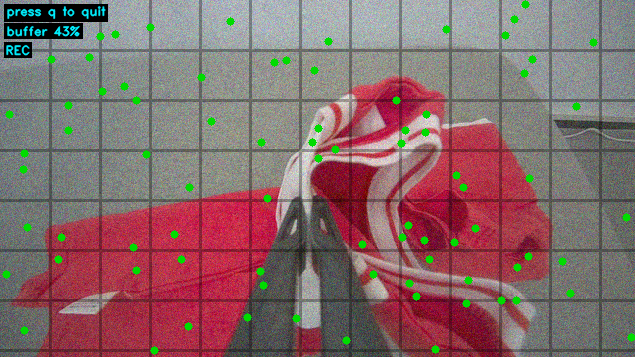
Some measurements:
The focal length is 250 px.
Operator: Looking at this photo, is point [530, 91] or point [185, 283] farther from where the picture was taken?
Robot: point [530, 91]
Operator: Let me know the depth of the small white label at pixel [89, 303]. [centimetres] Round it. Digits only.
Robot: 20
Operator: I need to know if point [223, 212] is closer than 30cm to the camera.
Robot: yes
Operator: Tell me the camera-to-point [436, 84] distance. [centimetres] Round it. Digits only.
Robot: 35
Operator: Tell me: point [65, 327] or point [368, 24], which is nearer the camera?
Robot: point [65, 327]
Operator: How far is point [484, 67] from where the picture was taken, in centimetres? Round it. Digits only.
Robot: 38
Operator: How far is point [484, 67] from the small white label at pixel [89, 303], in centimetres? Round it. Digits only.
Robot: 57
